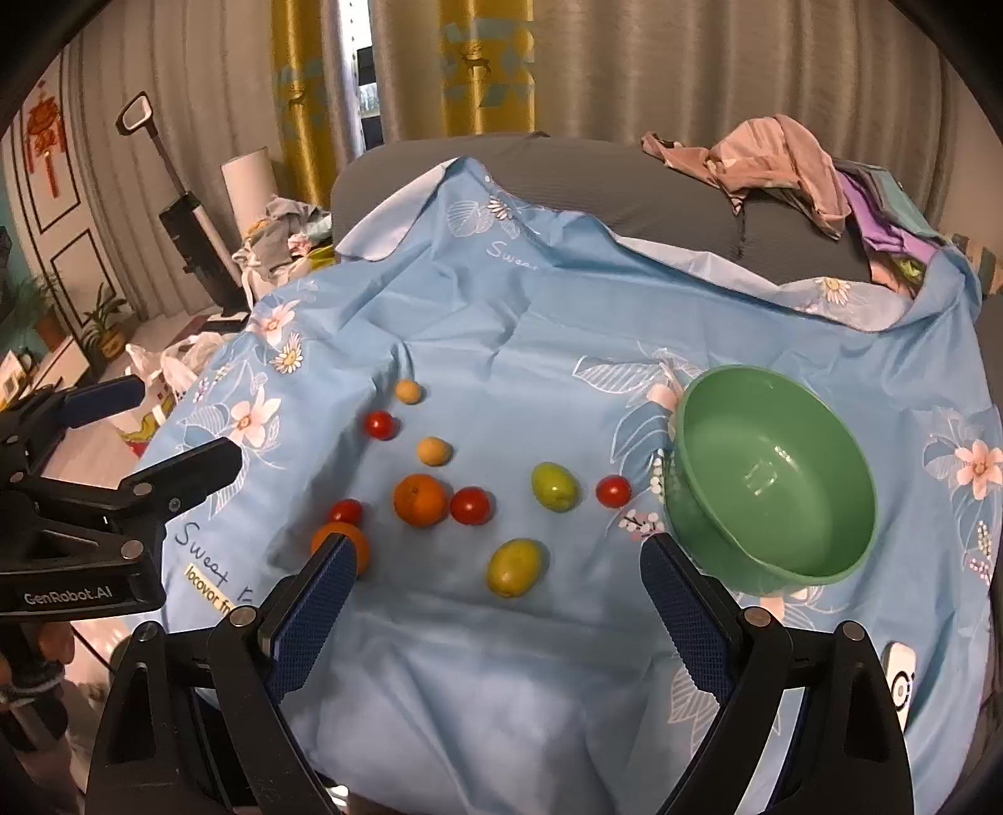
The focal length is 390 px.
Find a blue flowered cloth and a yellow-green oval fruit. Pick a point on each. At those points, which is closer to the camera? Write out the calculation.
Blue flowered cloth: pixel (551, 338), depth ≈ 44.5 cm
Yellow-green oval fruit: pixel (555, 488), depth ≈ 29.3 cm
Comparison: 29.3 < 44.5
Answer: yellow-green oval fruit
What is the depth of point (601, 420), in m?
0.362
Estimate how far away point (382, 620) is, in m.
0.233
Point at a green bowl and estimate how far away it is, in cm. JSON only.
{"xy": [771, 502], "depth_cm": 29.2}
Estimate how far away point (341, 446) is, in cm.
32.8
